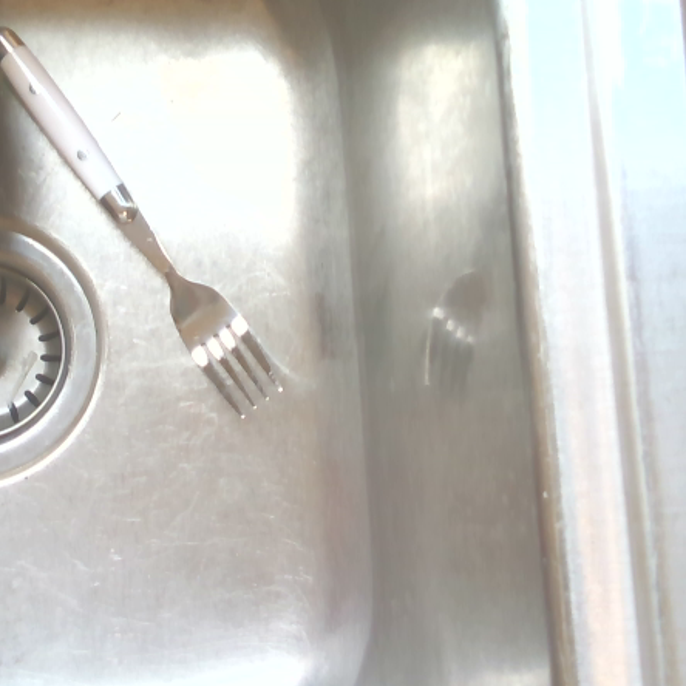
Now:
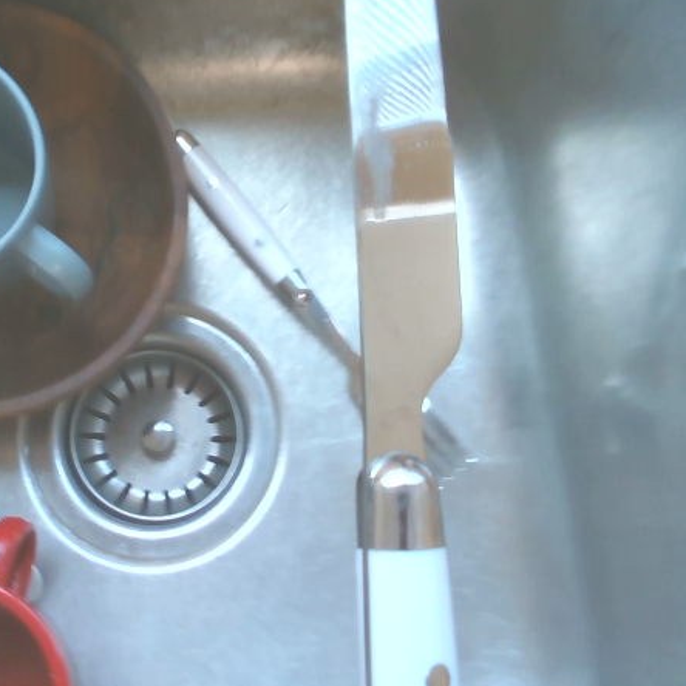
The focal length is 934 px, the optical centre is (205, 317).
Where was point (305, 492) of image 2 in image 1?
[120, 414]
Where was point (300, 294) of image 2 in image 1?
[123, 211]
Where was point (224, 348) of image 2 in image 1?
[49, 265]
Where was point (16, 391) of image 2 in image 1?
out of view
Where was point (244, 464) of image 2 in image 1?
[64, 385]
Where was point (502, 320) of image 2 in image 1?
[333, 245]
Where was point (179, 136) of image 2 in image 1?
[1, 35]
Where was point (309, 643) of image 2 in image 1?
[115, 563]
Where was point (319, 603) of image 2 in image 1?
[127, 525]
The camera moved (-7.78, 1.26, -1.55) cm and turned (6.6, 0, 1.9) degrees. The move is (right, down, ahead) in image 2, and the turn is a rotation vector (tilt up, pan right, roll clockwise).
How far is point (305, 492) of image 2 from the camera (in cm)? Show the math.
In image 1: (120, 414)
Lens distortion: small
With the camera's turn undone = (120, 414) rotated by (-6.6, 0, -1.9) degrees = (124, 527)
Parallax in x = 124 - 305 = -181 px
Pixels from centre = 124 - 205 = -81 px
Depth = (focal length * move right - pixels from centre * move ahead) / parallax = (934 * (-7.78) - (-81) * (-1.55)) / (-181) = (-7266.52 - 125.55) / (-181) = -7392.07 / (-181) = 40.8 cm
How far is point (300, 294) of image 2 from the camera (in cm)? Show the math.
In image 1: (123, 211)
Lens distortion: small
With the camera's turn undone = (123, 211) rotated by (-6.6, 0, -1.9) degrees = (122, 322)
Parallax in x = 122 - 300 = -178 px
Pixels from centre = 122 - 205 = -83 px
Depth = (focal length * move right - pixels from centre * move ahead) / parallax = (934 * (-7.78) - (-83) * (-1.55)) / (-178) = (-7266.52 - 128.65) / (-178) = -7395.17 / (-178) = 41.5 cm
